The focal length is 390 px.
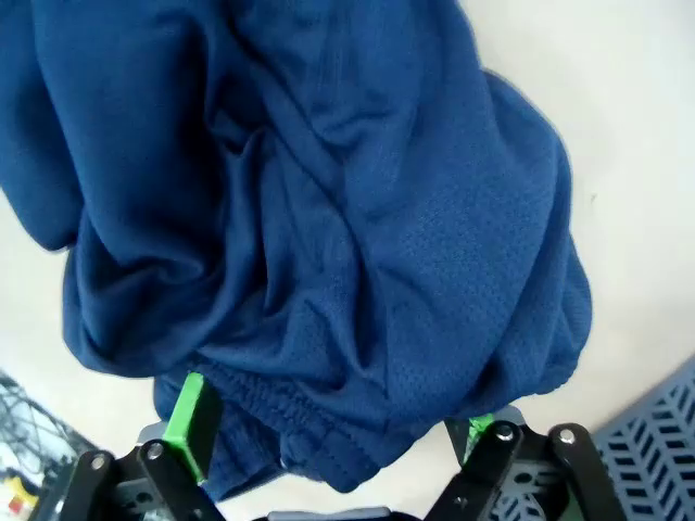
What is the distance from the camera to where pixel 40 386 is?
0.254 meters

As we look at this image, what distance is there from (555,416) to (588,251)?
0.112 m

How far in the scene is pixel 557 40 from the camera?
0.113 m

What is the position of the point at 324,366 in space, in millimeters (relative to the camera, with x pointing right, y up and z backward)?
(-7, -27, -110)

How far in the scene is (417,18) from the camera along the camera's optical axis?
0.284 ft

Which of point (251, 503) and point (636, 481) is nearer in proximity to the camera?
point (636, 481)

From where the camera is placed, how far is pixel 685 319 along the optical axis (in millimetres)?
165

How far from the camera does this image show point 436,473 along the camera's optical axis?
0.790 ft

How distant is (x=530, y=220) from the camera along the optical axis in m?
0.087

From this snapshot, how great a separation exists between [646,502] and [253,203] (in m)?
0.249

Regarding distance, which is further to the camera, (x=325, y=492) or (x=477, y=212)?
(x=325, y=492)

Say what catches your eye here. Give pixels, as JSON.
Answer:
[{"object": "navy garment", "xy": [327, 240]}]

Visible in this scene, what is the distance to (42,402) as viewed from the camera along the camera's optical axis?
26.7 centimetres

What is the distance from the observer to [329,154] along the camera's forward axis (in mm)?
109

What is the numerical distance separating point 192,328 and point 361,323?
5.2cm

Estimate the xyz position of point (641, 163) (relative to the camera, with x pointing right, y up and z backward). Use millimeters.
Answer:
(125, 46, -131)

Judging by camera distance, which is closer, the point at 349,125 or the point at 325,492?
the point at 349,125

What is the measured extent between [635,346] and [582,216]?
94 mm
